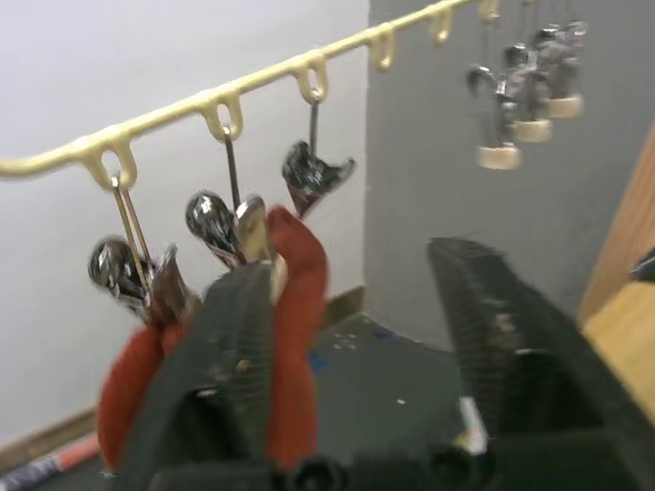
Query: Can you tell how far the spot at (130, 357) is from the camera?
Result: 0.148 m
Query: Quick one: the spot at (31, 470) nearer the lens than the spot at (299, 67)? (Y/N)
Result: N
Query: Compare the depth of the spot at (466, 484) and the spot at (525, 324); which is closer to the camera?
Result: the spot at (466, 484)
